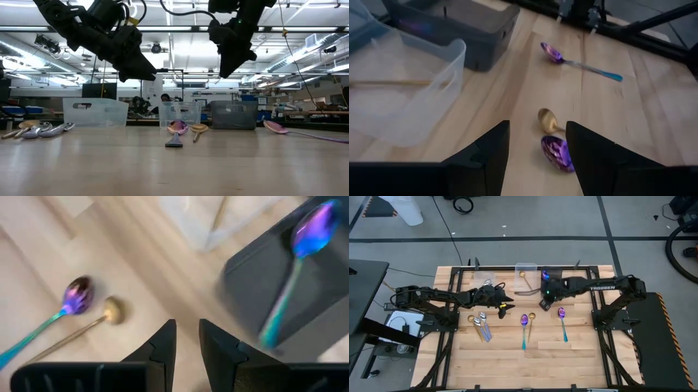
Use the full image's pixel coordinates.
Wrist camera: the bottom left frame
which way in the cam pic up or down so the jaws face the iridescent purple spoon seen at <299, 260> up
Tell me the sideways offset of the iridescent purple spoon seen at <299, 260> relative to the end effector. Answer in cm. Positive means right. +16.7
What's the depth of the iridescent purple spoon seen at <299, 260> in this frame (cm)? 24.8
